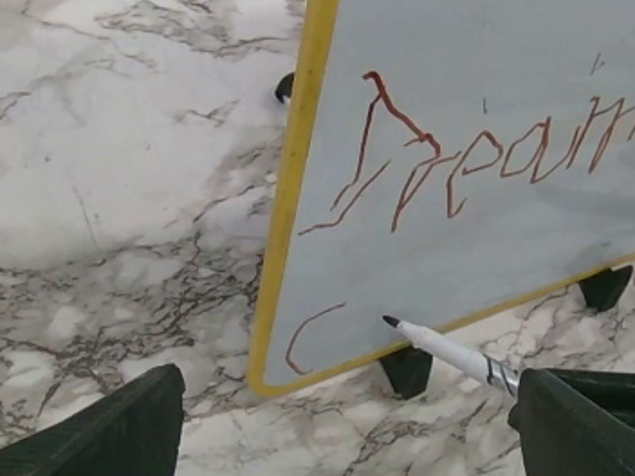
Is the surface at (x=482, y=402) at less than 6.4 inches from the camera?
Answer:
no
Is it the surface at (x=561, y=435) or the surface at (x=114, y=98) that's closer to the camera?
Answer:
the surface at (x=561, y=435)
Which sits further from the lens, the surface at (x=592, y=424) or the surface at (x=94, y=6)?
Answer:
the surface at (x=94, y=6)
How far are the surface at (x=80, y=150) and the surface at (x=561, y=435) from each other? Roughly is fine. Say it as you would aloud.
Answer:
eleven inches
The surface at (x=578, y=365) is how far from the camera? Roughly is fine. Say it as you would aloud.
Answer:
fifteen inches
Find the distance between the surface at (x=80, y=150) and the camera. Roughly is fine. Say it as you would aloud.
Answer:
thirteen inches
